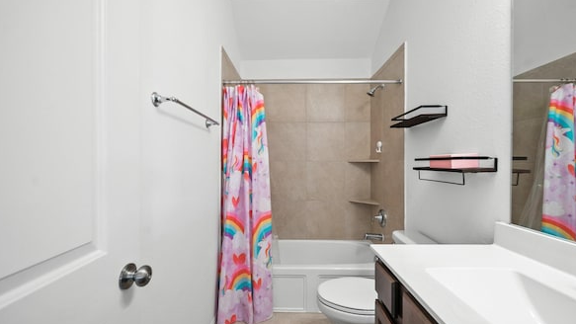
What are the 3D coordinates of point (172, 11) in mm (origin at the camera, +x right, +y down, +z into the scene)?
(-509, -663, 1127)

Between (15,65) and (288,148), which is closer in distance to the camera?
(15,65)

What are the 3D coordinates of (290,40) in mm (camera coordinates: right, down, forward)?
(28, -1167, 2468)

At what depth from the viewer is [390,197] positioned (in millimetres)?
2012

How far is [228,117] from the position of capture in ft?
6.14

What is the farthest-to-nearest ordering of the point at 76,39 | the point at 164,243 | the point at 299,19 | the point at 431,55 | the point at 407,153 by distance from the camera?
the point at 299,19, the point at 407,153, the point at 431,55, the point at 164,243, the point at 76,39

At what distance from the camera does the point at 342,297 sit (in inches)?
55.3

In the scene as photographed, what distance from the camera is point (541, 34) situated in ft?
2.84

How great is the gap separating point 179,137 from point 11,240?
878 mm

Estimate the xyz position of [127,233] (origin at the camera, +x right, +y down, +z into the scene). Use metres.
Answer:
(-0.38, 0.17, 0.60)

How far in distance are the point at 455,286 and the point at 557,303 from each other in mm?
206

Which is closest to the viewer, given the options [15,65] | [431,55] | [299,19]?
[15,65]

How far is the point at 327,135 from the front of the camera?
265 centimetres

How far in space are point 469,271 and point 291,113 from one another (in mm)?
2154

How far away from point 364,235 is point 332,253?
1.21ft

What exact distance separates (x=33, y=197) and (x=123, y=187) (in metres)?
0.19

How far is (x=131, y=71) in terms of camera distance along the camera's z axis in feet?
2.02

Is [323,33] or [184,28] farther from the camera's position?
[323,33]

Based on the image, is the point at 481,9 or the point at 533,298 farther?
the point at 481,9

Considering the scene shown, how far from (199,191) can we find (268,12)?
68.4 inches

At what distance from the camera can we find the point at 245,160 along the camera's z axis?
73.0 inches

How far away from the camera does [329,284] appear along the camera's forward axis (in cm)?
156

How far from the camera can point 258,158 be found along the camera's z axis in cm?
191
